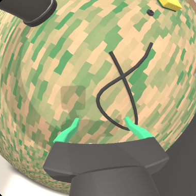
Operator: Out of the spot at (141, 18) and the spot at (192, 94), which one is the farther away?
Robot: The spot at (192, 94)
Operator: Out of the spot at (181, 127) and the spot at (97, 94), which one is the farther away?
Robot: The spot at (181, 127)
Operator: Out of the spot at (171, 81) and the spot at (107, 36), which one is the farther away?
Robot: The spot at (171, 81)
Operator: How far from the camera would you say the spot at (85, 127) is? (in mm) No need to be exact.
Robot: 183 millimetres
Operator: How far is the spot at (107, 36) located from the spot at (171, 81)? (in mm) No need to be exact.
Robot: 181 millimetres
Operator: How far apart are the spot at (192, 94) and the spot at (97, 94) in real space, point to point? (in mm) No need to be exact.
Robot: 329 millimetres
